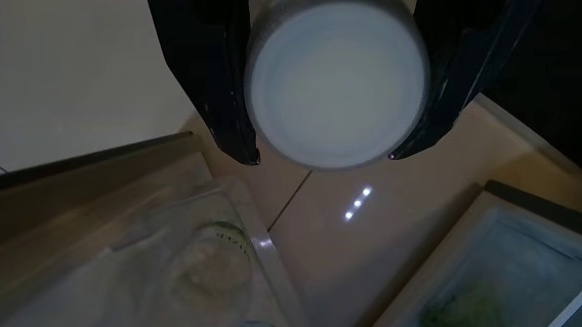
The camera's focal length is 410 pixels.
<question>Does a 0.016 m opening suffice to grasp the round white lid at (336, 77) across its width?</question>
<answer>No</answer>
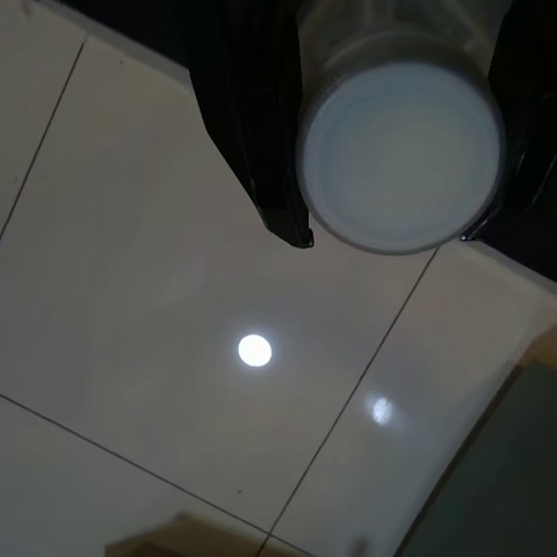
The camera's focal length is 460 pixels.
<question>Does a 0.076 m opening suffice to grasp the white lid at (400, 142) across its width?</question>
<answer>Yes</answer>
